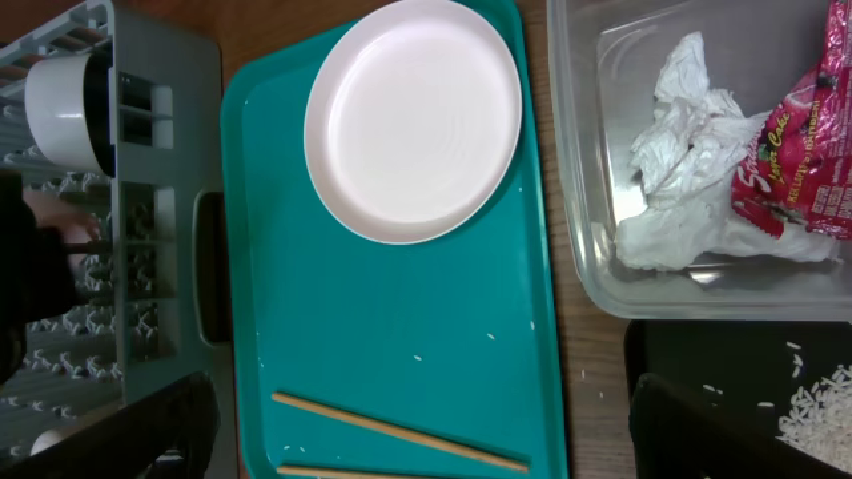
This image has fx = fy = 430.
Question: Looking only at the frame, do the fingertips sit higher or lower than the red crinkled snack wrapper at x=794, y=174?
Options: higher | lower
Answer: lower

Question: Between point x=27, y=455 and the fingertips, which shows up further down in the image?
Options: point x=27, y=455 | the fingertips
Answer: point x=27, y=455

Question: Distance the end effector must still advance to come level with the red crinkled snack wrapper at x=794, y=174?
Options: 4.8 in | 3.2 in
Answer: 4.8 in

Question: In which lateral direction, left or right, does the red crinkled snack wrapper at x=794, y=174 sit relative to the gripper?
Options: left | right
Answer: right

